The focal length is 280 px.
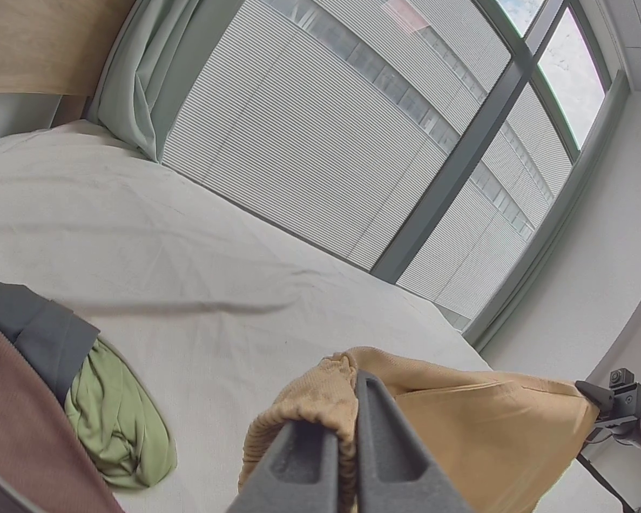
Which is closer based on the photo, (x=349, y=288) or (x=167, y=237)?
(x=167, y=237)

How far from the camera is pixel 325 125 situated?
3.749 ft

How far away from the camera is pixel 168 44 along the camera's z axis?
0.708 m

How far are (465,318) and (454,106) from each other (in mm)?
1489

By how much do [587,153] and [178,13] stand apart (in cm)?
268.4

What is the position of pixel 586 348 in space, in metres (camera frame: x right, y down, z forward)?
(1.729, 0.658, 1.340)

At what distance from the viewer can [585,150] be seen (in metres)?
1.528

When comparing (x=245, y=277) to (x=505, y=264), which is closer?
(x=245, y=277)

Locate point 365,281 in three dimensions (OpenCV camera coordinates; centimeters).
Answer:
(20.2, 11.5, 126.2)

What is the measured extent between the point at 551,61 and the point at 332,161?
171.8 centimetres

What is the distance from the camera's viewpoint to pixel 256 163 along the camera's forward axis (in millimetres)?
1126

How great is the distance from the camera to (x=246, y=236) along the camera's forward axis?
0.880 m

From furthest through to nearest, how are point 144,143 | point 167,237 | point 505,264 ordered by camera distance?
point 505,264
point 144,143
point 167,237

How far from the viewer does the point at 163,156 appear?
0.967 m

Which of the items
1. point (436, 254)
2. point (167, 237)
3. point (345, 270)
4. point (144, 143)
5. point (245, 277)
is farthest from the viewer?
point (436, 254)

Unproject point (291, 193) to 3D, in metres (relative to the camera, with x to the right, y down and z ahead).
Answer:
(-0.133, -0.284, 1.236)

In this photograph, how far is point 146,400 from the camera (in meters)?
0.254

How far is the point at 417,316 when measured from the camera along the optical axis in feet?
4.032

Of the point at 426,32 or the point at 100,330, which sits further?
the point at 426,32

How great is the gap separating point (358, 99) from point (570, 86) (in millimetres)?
1780

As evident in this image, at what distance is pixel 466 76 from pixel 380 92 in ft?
1.897

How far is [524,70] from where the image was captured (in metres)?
1.168

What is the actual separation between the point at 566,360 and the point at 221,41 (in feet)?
8.545
